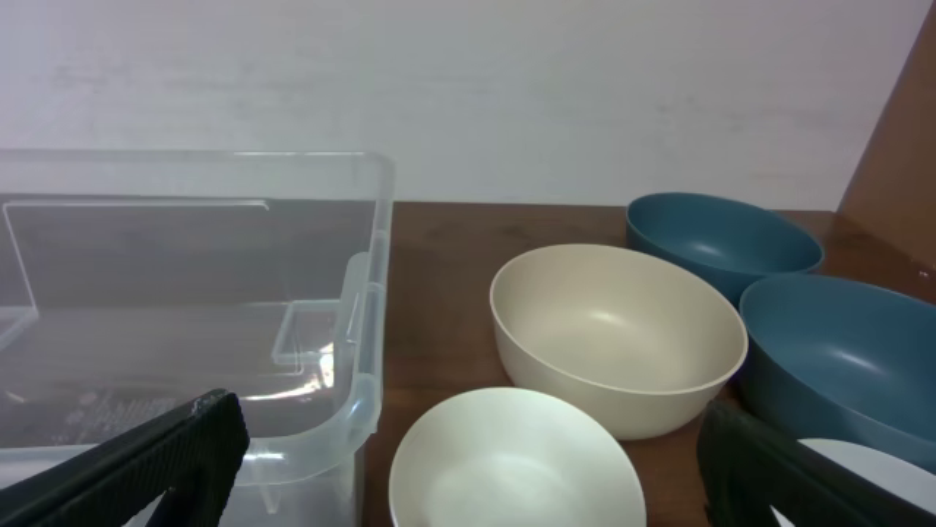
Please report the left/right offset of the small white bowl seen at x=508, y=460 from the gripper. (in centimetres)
2.5 centimetres to the right or so.
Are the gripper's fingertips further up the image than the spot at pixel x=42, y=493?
Yes.
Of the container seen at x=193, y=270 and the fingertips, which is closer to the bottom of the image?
The fingertips are nearer the bottom of the image than the container seen at x=193, y=270.
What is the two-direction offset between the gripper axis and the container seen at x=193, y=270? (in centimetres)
Shift 21.9 centimetres to the left and 9.3 centimetres down.
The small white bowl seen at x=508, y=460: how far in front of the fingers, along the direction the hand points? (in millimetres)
Approximately 129 millimetres.
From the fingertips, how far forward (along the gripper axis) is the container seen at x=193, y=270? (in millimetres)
Close to 269 millimetres.
